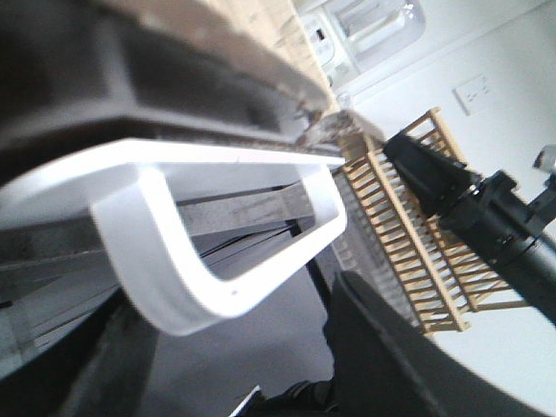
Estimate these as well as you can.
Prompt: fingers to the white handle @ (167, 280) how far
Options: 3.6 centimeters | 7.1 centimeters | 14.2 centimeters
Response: 3.6 centimeters

